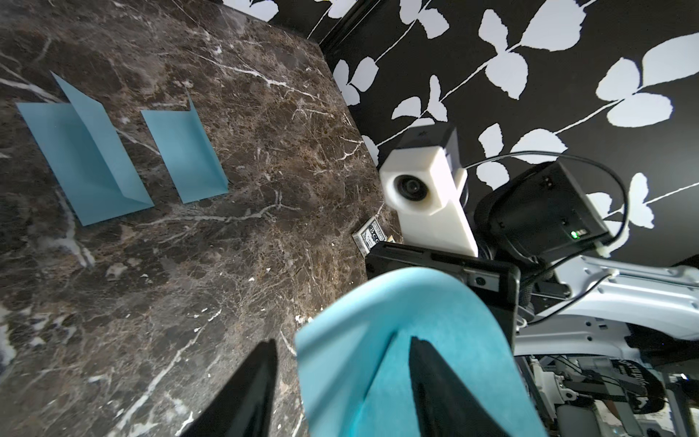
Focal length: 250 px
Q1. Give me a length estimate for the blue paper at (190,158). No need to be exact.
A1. About 12 cm.

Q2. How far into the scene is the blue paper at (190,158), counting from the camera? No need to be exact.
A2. About 32 cm.

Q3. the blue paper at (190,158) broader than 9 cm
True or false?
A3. False.

